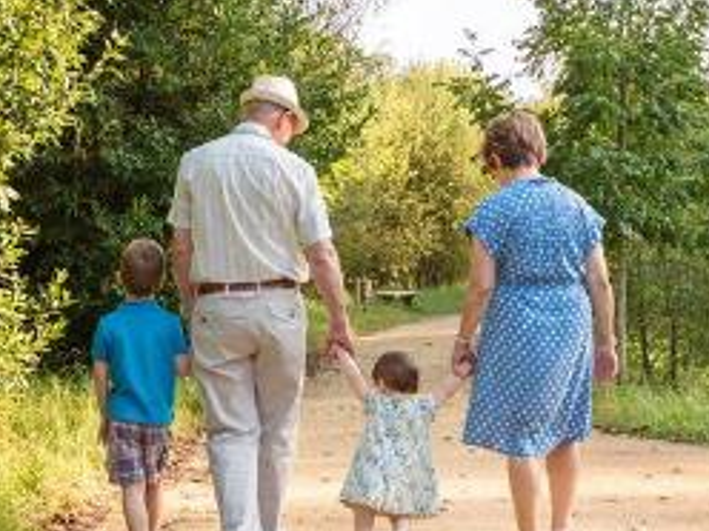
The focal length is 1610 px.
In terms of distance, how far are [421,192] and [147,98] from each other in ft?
88.6

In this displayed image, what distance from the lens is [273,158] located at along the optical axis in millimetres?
7376

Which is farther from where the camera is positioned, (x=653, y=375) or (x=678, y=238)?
(x=653, y=375)

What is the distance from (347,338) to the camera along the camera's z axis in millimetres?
7427

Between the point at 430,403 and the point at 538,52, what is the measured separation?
391 inches

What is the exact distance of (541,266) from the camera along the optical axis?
7.52 metres

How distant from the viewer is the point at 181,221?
755cm

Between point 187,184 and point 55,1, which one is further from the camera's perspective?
point 55,1

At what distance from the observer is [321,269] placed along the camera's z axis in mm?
7450

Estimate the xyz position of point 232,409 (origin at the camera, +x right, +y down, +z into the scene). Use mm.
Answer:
(-566, 670, 7516)

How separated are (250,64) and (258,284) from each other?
10.4m

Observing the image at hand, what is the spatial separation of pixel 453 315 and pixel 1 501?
3584cm

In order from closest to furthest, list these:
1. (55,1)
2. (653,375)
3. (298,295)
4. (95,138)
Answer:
(298,295), (55,1), (95,138), (653,375)

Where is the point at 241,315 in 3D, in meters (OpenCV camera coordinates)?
(-0.52, 0.23, 7.39)

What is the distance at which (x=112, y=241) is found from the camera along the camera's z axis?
16.2 metres

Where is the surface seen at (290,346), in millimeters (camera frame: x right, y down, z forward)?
(-297, 370, 7390)

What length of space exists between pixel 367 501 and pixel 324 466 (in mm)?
4995

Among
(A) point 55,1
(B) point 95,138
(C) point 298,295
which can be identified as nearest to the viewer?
(C) point 298,295

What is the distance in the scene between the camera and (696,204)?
16401 mm

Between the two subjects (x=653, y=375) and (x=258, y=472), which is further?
(x=653, y=375)

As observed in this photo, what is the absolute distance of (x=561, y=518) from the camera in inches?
307

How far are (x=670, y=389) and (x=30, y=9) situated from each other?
9.30 meters

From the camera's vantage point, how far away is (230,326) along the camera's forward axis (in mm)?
7400
